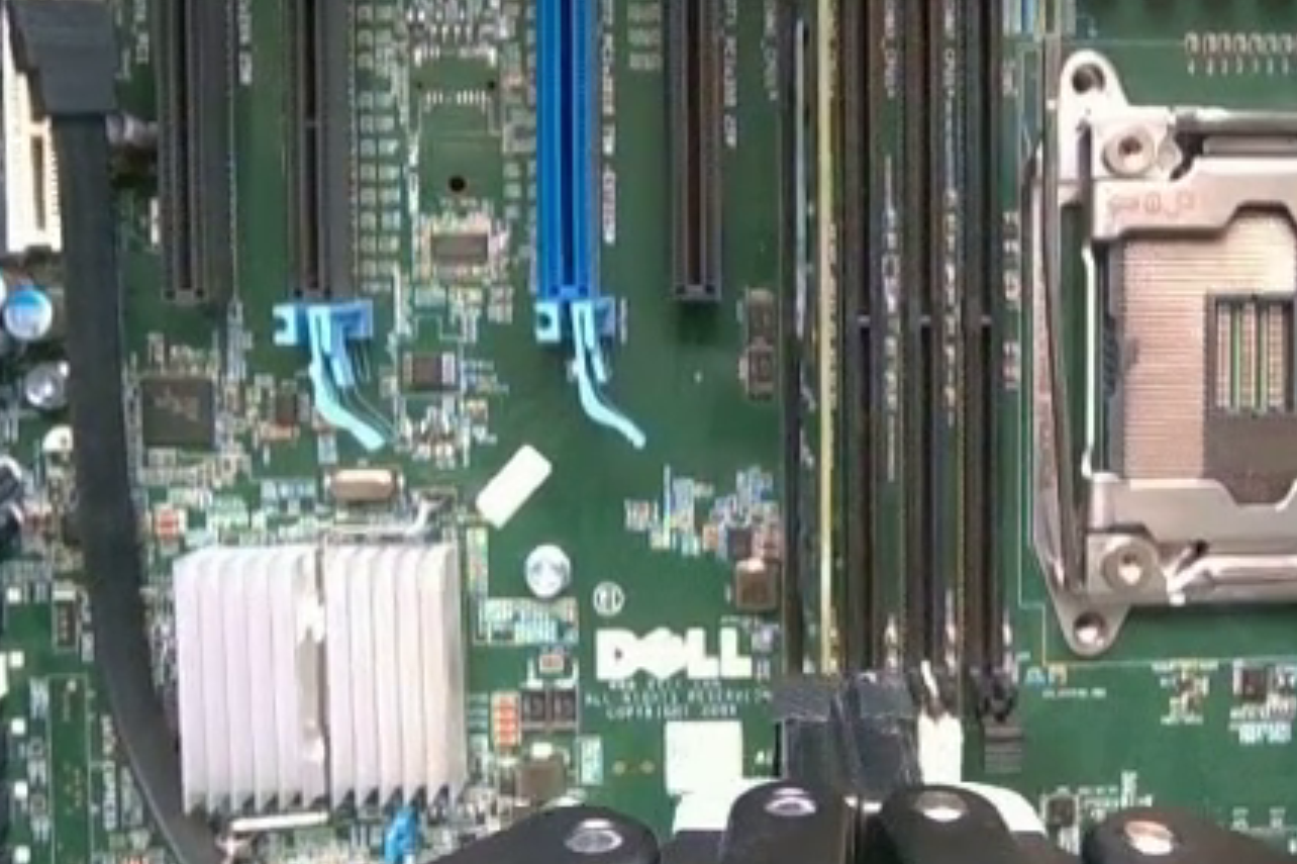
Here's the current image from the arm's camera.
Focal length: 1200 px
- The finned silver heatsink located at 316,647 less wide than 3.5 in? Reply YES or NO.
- YES
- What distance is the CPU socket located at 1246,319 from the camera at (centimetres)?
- 20.4 cm
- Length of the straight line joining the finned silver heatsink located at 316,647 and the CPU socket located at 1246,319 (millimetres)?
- 164 mm
